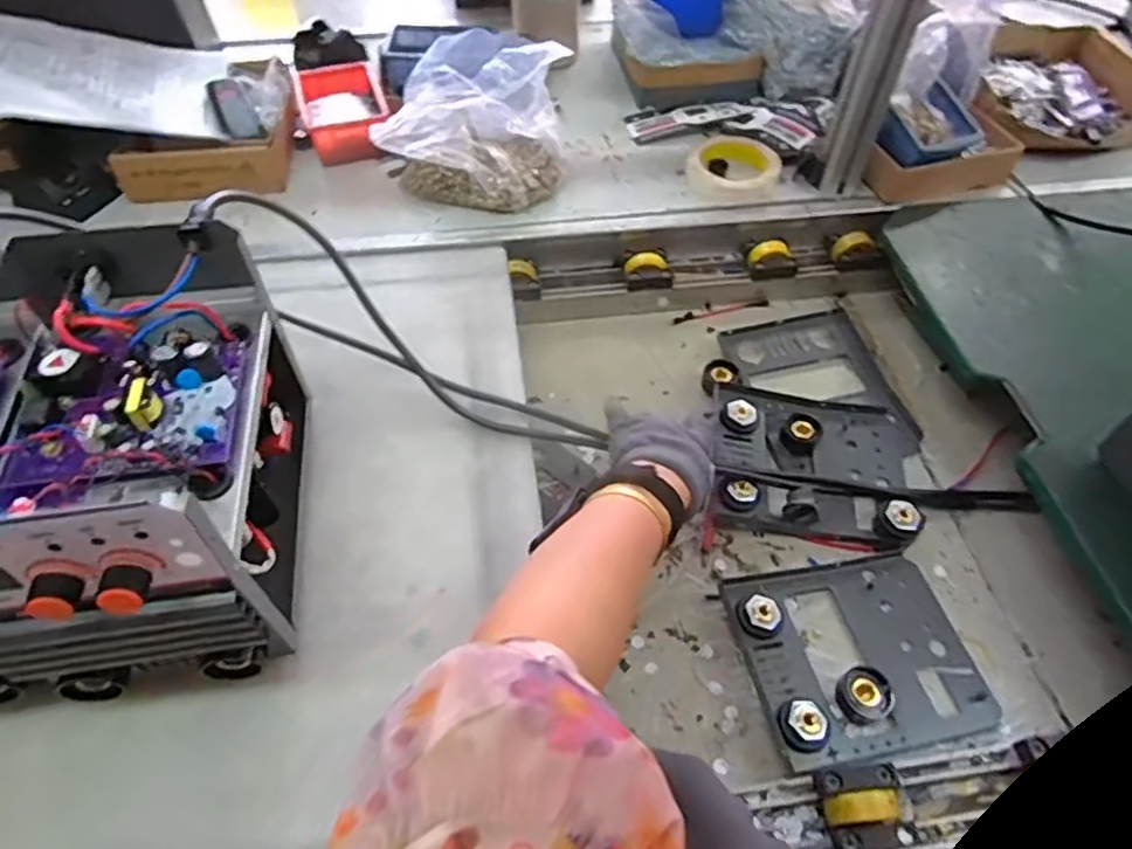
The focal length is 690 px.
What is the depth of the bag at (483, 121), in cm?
72.6
